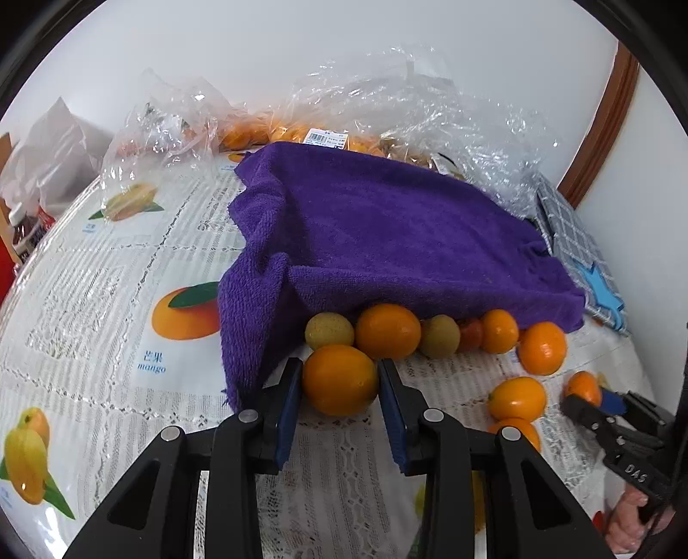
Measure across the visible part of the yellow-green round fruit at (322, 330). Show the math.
Real span ~ 2.4 cm
Edge pixels: (305, 333), (352, 327)
Span in the image = sqrt((352 - 305)**2 + (333 - 327)**2) = 47 px
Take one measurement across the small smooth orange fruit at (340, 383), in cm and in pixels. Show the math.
Real span ~ 3.0 cm
Edge pixels: (340, 345), (340, 416)
Span in the image = 416 - 345 = 71 px
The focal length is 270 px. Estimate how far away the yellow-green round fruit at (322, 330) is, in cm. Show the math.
Depth = focal length * real span / span in the image = 270 * 2.4 / 47 = 13.8 cm
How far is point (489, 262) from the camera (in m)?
0.24
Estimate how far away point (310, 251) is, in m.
0.18
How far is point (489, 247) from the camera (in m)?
0.26
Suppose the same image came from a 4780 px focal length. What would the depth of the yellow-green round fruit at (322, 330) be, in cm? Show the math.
Depth = focal length * real span / span in the image = 4780 * 2.4 / 47 = 244.1 cm
